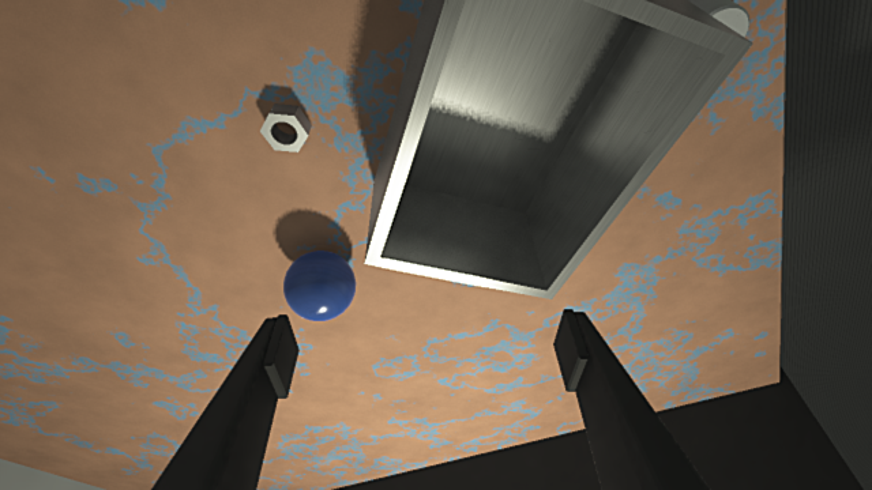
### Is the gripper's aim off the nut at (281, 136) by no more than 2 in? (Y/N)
N.

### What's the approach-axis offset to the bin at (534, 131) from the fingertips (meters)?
0.196

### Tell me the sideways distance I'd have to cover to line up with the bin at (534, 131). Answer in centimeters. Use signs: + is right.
+7.4

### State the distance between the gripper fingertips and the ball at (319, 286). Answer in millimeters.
228

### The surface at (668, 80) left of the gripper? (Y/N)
N.

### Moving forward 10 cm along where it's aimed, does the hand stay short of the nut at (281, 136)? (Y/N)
Y.

